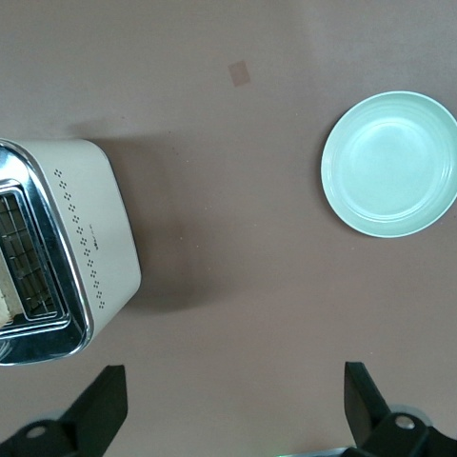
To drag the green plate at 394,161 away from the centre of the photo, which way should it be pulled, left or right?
Right
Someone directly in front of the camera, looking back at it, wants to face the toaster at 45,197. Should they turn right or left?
Right
